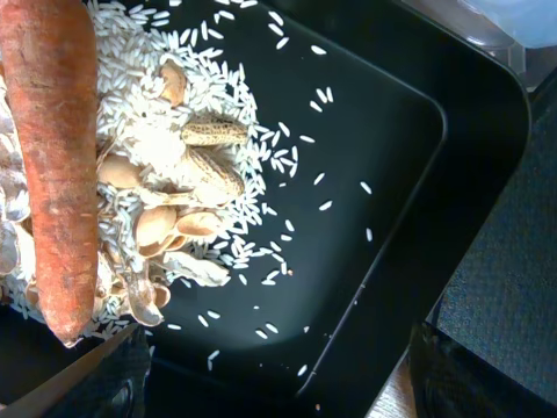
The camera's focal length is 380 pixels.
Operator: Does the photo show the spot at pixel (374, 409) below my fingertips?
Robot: Yes.
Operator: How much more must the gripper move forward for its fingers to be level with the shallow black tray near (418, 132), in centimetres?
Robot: ~9.2 cm.
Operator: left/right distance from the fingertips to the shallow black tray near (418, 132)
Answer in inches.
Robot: Right by 2.3 in.
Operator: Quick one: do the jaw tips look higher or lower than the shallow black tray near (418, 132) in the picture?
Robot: Lower.
